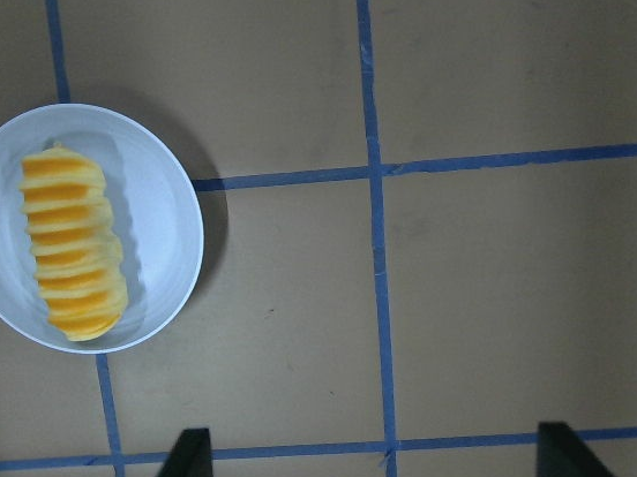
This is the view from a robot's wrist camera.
From the viewpoint of this photo, the spot at [219, 205] is 44.5 centimeters away.
Relative to the camera, the spot at [166, 226] sits at a depth of 44.9 centimeters.
The spot at [431, 357] has a depth from the camera of 45.1 centimeters.
The spot at [463, 101] sits 41.7 centimeters from the camera.
